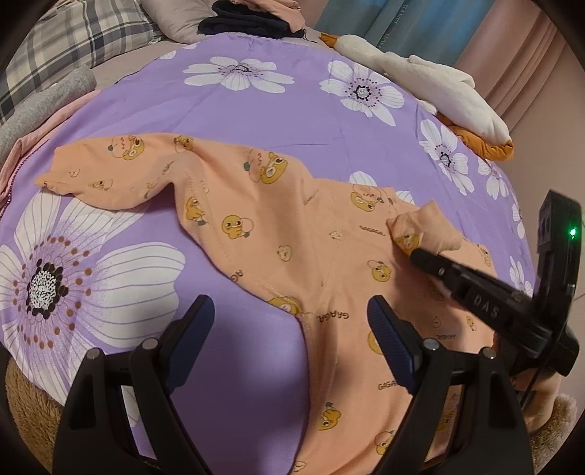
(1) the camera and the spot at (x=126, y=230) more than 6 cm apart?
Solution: Yes
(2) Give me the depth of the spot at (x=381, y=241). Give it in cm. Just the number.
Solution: 22.9
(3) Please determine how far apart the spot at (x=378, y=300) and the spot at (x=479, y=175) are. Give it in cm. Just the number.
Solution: 77.4
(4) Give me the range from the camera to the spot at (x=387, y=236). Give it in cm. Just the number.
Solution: 23.8
